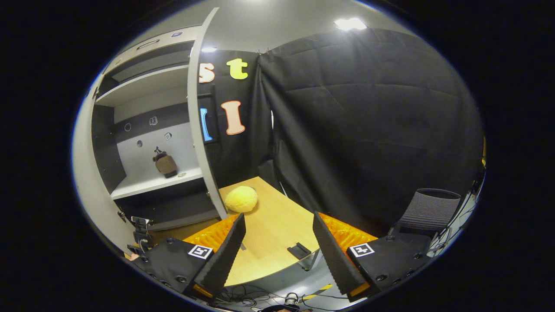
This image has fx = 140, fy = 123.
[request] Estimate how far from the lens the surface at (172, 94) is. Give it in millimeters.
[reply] 476 mm.
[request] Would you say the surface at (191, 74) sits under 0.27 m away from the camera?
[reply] Yep.
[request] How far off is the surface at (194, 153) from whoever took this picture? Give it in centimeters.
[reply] 63.6 cm.
